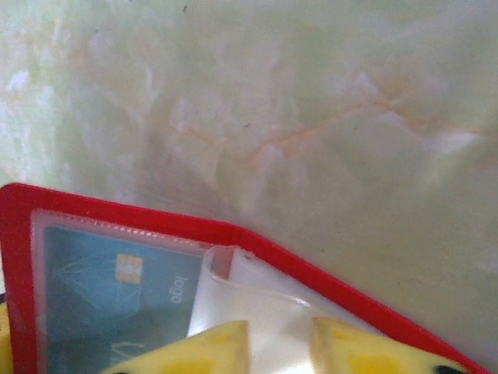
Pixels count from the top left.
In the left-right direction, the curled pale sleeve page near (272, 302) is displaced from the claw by 0.1 inches left.
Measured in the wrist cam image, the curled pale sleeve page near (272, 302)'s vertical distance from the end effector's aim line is 0.3 inches up.
